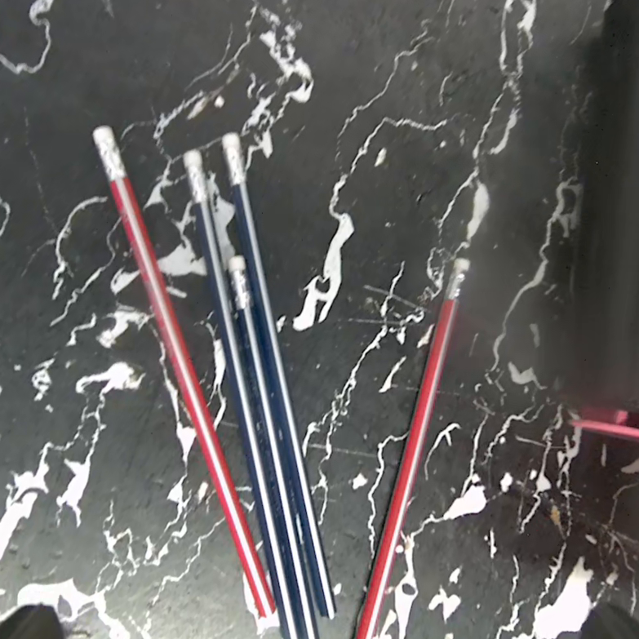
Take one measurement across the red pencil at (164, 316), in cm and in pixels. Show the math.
True size ≈ 18.7 cm
Opposite edges: (99, 126), (267, 616)
Apparent size = √((267 − 99)² + (616 − 126)²) = 518 px
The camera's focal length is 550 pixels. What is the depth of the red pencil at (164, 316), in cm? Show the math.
Distance from the camera = focal length × true size / apparent size = 550 × 18.7 / 518 = 19.9 cm
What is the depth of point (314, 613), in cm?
22.6
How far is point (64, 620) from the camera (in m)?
0.197
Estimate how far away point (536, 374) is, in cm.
26.7
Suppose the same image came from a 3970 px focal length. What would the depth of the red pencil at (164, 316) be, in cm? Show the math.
Distance from the camera = focal length × true size / apparent size = 3970 × 18.7 / 518 = 143.3 cm
